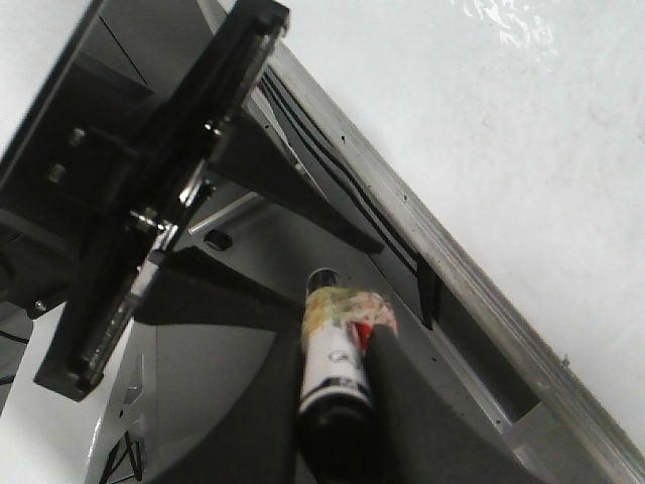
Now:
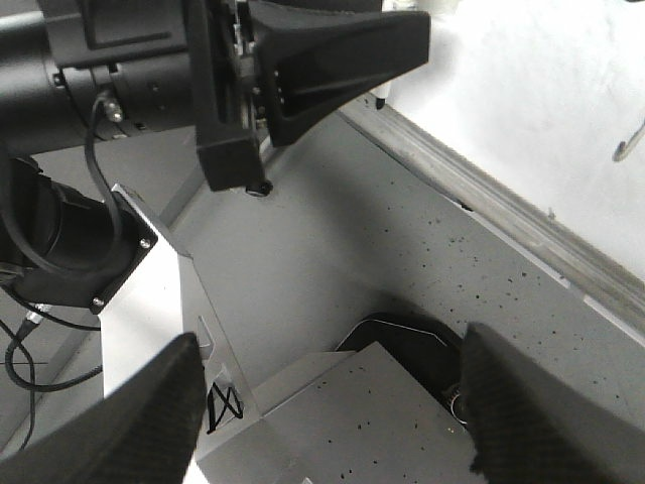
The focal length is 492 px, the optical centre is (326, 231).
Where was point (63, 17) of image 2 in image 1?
moved
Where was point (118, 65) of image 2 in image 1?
moved
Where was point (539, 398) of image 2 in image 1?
on the gripper
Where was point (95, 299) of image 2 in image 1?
[37, 303]
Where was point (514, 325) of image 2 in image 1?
hidden
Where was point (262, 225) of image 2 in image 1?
hidden
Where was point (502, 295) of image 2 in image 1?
hidden
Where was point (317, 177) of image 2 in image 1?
[279, 249]
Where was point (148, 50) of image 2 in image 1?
moved
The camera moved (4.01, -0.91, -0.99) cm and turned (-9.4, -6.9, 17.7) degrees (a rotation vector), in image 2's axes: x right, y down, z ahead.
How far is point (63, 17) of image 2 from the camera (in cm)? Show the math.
Match in image 1: it moved, so can't triangulate
Depth by eye ≈ 18.1 cm
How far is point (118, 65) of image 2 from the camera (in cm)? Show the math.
Match in image 1: it moved, so can't triangulate
Depth by eye ≈ 19.3 cm
